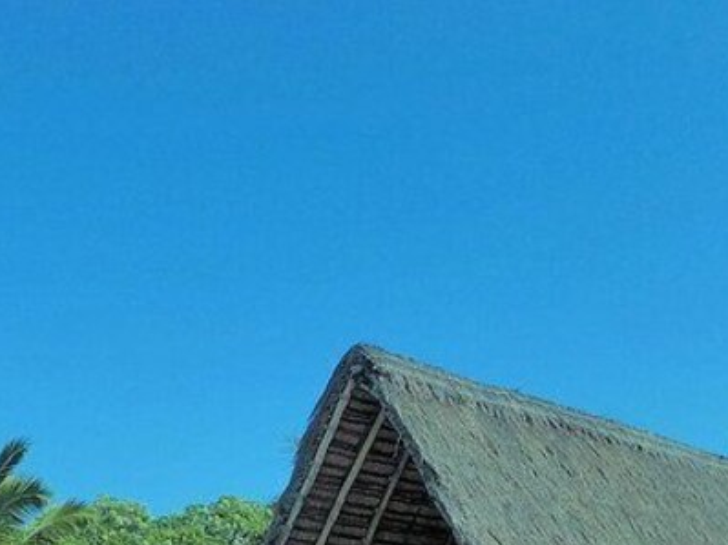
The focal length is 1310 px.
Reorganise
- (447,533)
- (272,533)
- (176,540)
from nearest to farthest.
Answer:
(272,533) < (447,533) < (176,540)

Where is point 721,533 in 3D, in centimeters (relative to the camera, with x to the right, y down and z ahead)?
(461, 337, 1657)

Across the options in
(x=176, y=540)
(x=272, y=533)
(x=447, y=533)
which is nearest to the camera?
(x=272, y=533)

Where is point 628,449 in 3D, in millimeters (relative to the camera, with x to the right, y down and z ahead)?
(3412, 2283, 16683)

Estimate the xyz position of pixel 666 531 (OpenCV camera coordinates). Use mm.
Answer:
(3523, 3015, 14978)

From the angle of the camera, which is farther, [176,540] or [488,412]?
[176,540]

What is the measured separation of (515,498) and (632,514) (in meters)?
2.77

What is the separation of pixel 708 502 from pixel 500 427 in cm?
500

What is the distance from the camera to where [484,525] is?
11.2 metres

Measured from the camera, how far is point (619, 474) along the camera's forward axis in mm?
15521

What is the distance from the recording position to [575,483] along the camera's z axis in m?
14.1

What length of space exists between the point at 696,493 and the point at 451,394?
223 inches

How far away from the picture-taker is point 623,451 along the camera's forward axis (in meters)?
16.5

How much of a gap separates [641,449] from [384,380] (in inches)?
260

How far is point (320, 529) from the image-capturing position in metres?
12.9

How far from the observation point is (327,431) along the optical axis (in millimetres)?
12023

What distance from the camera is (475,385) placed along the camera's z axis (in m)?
14.1

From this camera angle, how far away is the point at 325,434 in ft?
39.5

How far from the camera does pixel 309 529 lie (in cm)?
1281

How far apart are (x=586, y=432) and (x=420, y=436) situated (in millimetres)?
5109

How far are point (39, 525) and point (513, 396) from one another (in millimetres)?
11102

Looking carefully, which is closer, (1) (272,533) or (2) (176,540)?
(1) (272,533)
